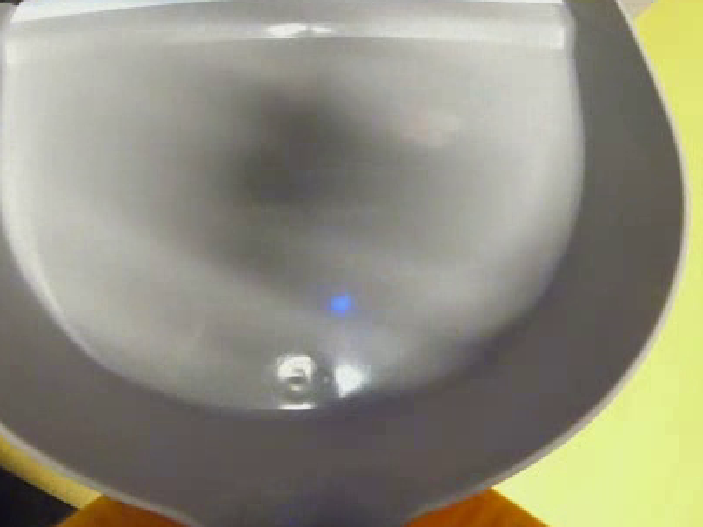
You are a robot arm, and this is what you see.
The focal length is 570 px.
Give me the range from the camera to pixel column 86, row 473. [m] ~0.093 m
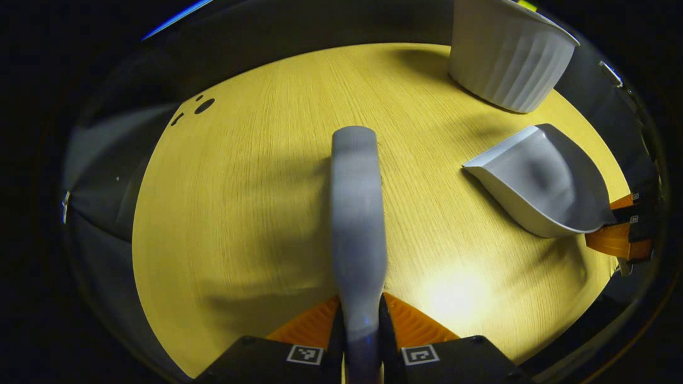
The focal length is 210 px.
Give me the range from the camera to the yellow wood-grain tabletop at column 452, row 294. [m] ~0.131 m
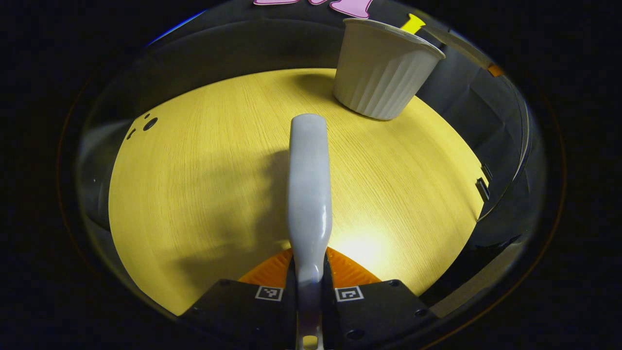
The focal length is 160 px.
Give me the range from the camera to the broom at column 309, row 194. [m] ~0.114 m
